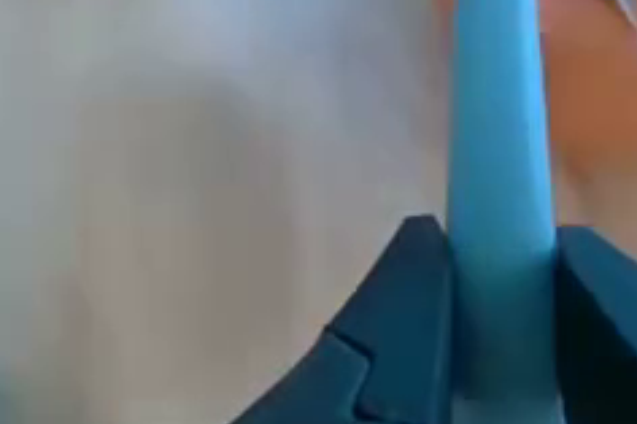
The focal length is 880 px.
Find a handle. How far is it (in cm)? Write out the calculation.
Position in the image: (508, 422)
Opposite edges: (454, 248), (554, 248)
Apparent size = 554 - 454 = 100 px
Physical size ≈ 1.1 cm
Depth = focal length · physical size / apparent size = 880 · 1.1 / 100 = 9.7 cm
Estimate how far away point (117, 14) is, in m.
0.33
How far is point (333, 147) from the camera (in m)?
0.29
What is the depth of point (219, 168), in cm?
29.0
